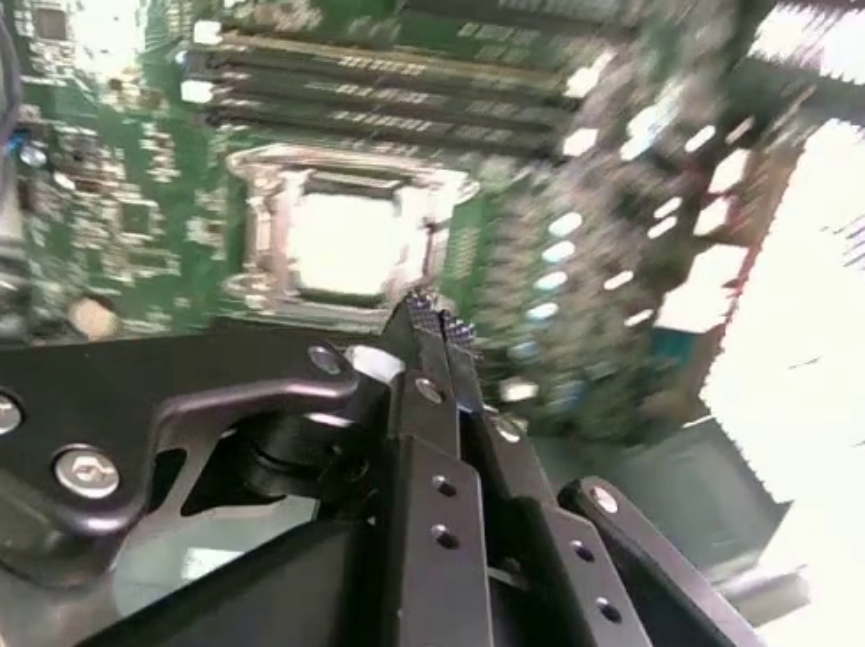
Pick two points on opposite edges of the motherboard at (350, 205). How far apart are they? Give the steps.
Actual size ≈ 29.2 cm
Edges: (20, 205), (706, 205)
Size in pixels = 706 - 20 = 686 px
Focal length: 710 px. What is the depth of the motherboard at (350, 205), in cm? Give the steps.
Distance from the camera = focal length * actual size / size in pixels = 710 * 29.2 / 686 = 30.2 cm
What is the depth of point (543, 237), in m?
0.306
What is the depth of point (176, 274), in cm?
32.0
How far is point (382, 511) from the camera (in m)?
0.087
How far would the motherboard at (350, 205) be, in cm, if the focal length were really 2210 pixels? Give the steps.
Distance from the camera = focal length * actual size / size in pixels = 2210 * 29.2 / 686 = 94.1 cm
